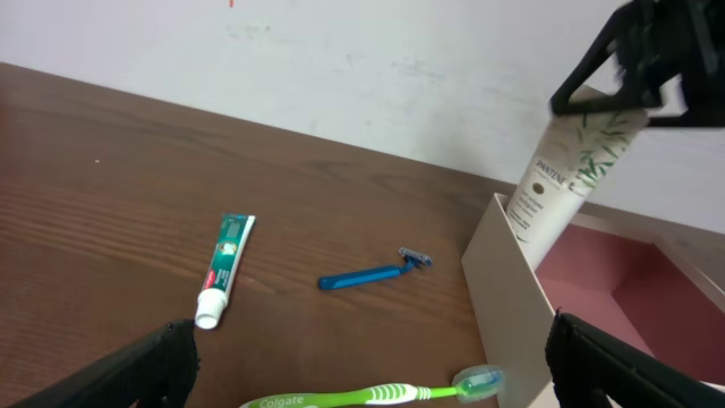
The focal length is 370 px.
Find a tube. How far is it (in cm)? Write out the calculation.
Location: (585, 142)
Opposite edges: (536, 150), (589, 190)
Size in pixels = sqrt((589 - 536)^2 + (190 - 150)^2) = 66 px
Actual size ≈ 5.3 cm
Depth = focal length * actual size / size in pixels = 370 * 5.3 / 66 = 29.7 cm
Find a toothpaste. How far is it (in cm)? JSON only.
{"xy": [238, 222], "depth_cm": 35.7}
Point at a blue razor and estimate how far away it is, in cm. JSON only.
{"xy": [333, 282], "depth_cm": 33.3}
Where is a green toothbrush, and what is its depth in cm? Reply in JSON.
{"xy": [477, 385], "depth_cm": 26.9}
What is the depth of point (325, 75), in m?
0.559
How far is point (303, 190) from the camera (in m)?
0.463
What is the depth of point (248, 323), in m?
0.285
